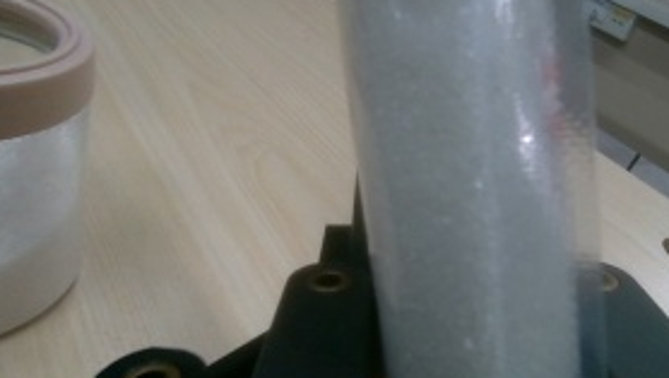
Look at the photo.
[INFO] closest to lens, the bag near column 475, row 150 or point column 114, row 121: the bag near column 475, row 150
